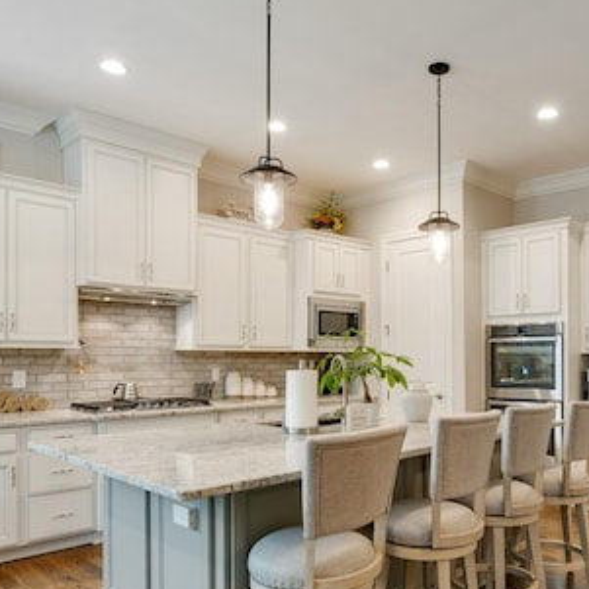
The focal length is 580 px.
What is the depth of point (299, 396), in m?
2.855
